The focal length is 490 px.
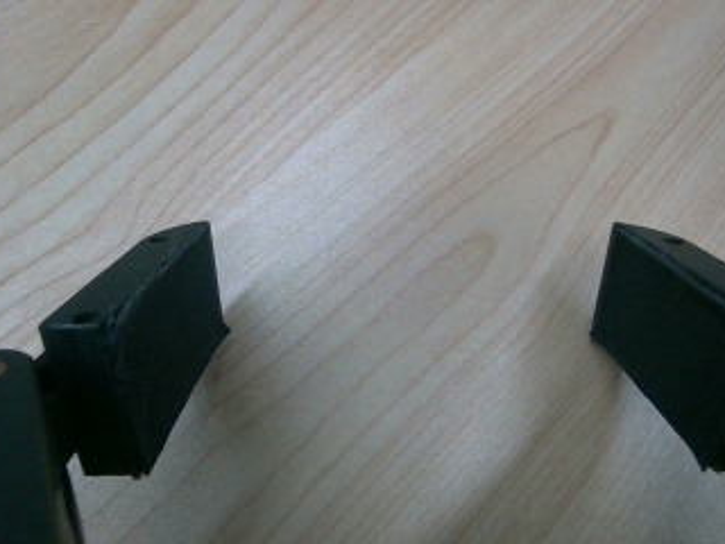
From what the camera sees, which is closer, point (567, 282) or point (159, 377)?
point (159, 377)

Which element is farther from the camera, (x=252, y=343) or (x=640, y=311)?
(x=252, y=343)

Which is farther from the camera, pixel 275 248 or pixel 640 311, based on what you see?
pixel 275 248

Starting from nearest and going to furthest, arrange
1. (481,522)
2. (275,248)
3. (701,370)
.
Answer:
(701,370) < (481,522) < (275,248)

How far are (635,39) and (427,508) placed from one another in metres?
0.133

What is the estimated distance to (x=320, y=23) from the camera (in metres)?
0.135

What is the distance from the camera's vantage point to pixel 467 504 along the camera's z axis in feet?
0.290

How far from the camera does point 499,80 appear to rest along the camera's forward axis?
12.7 cm

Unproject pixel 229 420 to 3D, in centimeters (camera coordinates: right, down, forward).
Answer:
(-2.5, 2.9, 9.5)

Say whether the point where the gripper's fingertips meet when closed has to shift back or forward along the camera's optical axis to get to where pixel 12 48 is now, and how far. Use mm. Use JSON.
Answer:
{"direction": "forward", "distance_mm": 20}

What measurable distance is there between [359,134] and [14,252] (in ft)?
0.266

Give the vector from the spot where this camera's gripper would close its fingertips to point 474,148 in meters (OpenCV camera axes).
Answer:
(0.013, -0.036, 0.006)

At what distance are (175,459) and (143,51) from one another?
0.104 metres

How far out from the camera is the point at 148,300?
0.065m

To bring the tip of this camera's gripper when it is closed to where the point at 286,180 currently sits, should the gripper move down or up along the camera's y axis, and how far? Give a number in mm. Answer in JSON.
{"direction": "up", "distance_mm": 28}

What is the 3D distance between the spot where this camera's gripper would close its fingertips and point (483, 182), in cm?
3.1

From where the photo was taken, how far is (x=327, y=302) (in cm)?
10.3

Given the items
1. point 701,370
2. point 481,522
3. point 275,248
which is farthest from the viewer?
point 275,248

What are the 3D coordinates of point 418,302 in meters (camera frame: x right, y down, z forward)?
(0.012, 0.006, 0.103)

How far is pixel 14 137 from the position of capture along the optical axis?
12.0cm

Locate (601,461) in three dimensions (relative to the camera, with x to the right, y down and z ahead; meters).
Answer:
(0.045, 0.036, 0.090)

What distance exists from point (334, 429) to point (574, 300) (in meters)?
0.057

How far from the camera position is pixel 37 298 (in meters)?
0.104

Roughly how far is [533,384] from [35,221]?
0.372 ft

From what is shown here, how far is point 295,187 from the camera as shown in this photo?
0.115 meters

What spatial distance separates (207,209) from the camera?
11.2 centimetres

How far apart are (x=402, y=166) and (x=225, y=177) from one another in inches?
1.64
